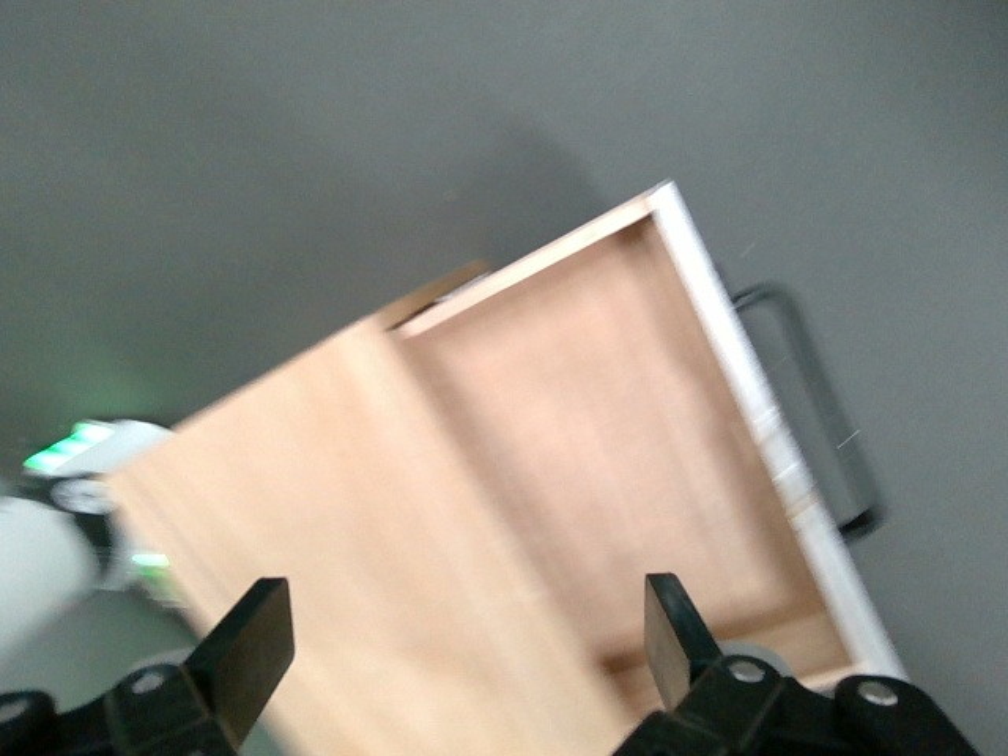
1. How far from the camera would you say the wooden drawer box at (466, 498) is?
Around 34.2 cm.
